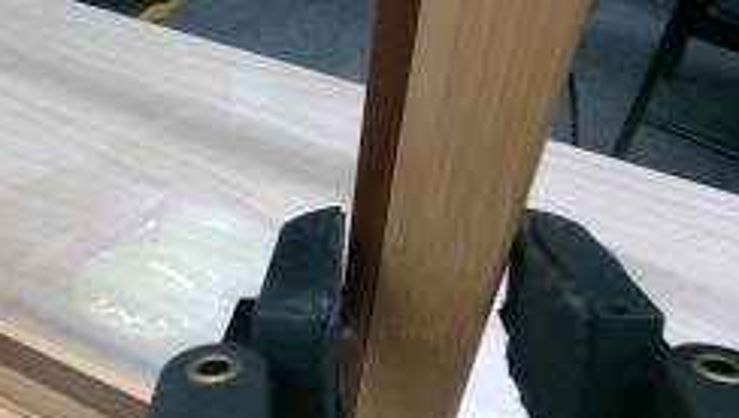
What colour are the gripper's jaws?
The gripper's jaws are black or very dark grey.
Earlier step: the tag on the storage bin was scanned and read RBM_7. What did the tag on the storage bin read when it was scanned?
RBM_7
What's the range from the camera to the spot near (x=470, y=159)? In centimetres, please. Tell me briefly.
Close to 7.1 centimeters.
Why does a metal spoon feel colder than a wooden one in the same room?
Metal conducts heat away from your hand faster than wood does.
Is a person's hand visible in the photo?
No, there is no person's hand in view.
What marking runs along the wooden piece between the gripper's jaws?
Fine, straight grain lines
